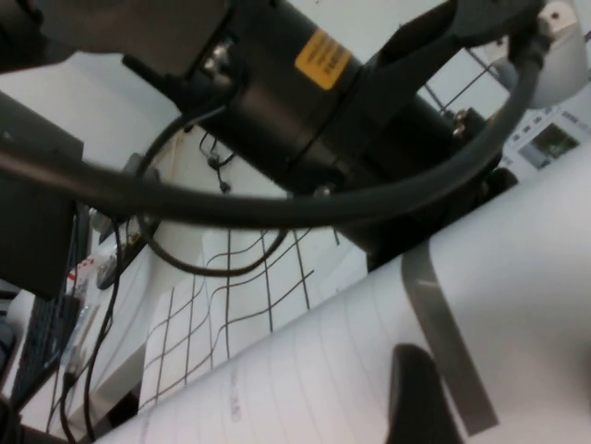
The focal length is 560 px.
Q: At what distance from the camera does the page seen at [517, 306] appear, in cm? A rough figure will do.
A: 13 centimeters.
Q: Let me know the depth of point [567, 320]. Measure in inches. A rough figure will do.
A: 5 inches.
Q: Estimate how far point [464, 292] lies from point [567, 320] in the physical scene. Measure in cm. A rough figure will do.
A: 2 centimeters.
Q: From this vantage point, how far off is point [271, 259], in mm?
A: 438 millimeters.
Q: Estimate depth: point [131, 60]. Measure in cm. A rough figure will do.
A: 19 centimeters.
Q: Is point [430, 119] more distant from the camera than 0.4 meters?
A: No.
